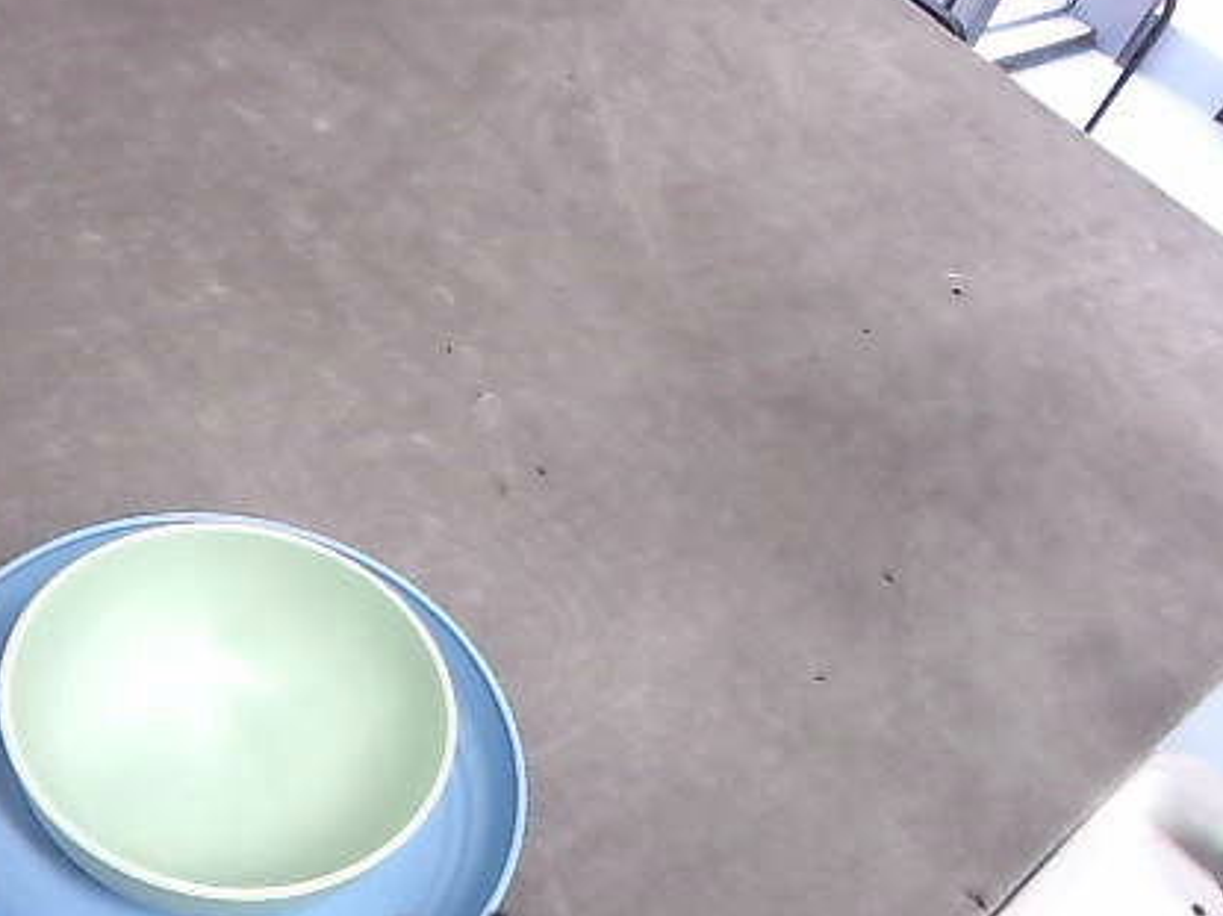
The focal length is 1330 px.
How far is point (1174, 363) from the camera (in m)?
0.781
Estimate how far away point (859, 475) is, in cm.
63.8
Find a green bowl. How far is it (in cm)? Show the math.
Pixel: (231, 708)
Edges: (13, 766), (441, 659)
Apparent size = √((441 - 13)² + (766 - 659)²) = 441 px
True size ≈ 13.8 cm
Depth = focal length · true size / apparent size = 1330 · 13.8 / 441 = 41.6 cm
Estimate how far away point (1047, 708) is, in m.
0.574
